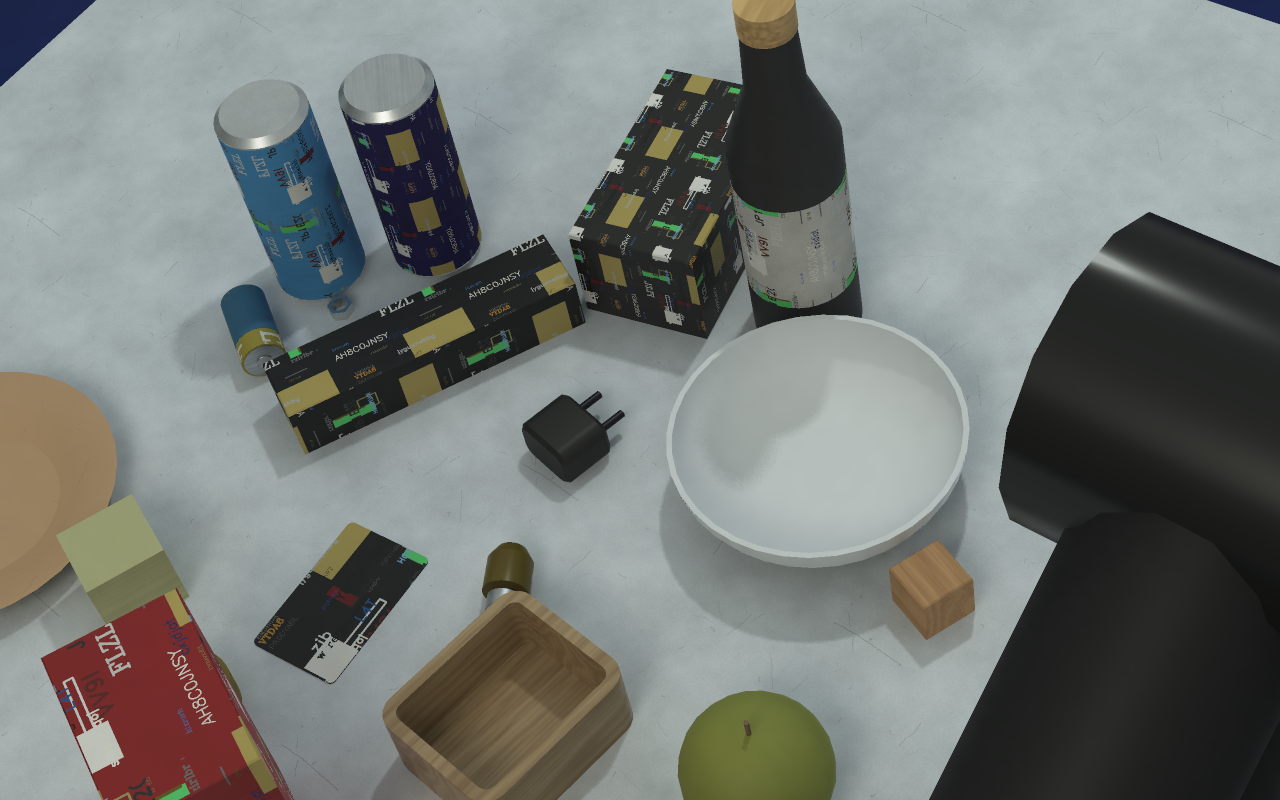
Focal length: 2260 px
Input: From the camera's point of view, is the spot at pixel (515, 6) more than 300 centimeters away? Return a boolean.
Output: false
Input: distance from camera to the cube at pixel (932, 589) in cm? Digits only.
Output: 109.2
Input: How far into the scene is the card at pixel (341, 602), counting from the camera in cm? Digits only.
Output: 117.5
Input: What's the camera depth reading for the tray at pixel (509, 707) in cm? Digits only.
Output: 111.8
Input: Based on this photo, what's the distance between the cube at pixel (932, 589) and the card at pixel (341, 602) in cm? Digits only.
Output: 30.9
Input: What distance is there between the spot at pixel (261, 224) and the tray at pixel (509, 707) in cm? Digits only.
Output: 32.4
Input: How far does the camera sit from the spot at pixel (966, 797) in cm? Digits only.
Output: 62.5
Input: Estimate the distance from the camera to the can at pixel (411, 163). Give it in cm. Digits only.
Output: 123.0
